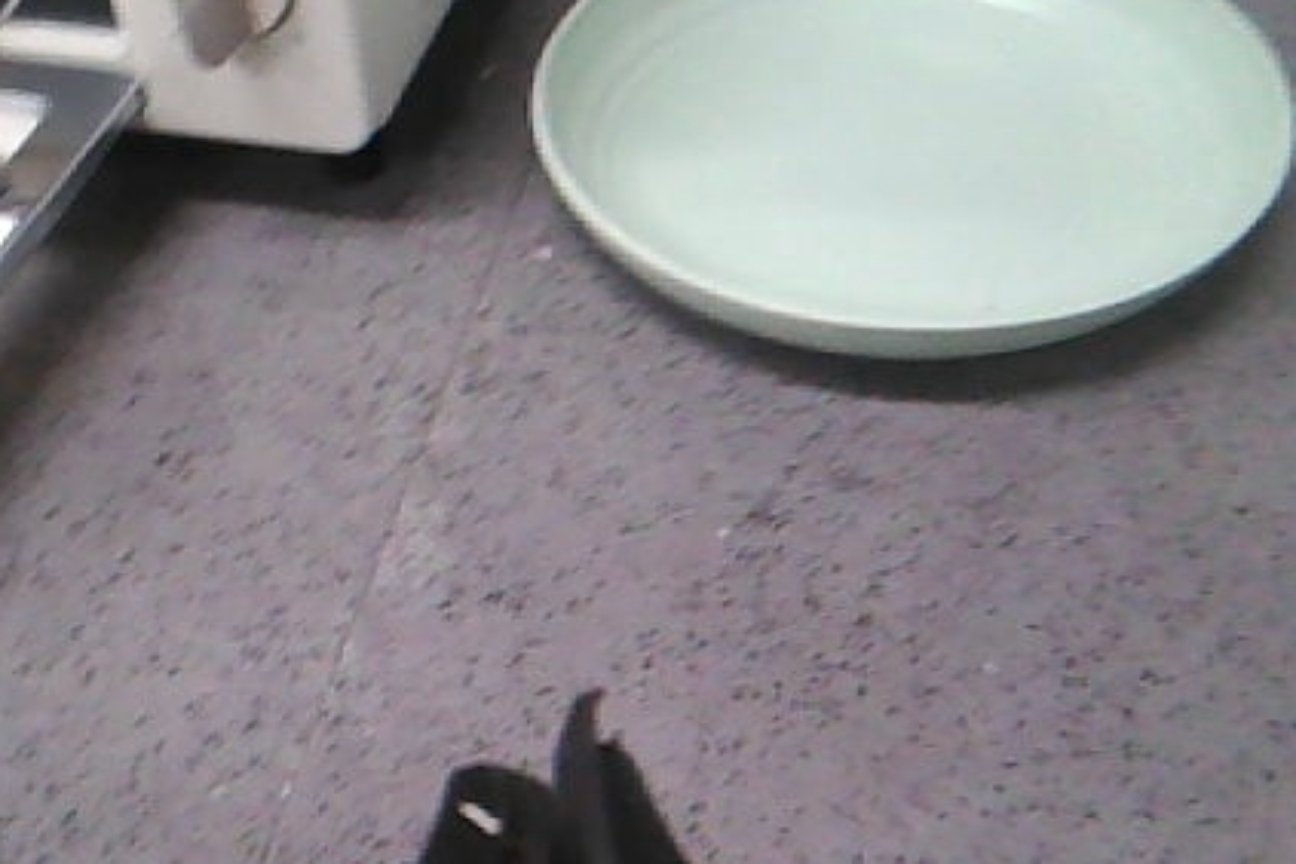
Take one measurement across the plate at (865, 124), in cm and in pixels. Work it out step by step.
Actual size ≈ 19.3 cm
Opposite edges: (534, 128), (1294, 128)
Size in pixels = 1294 - 534 = 760 px
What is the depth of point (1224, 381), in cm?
36.4
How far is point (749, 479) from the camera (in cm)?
35.1
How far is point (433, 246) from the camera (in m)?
0.42
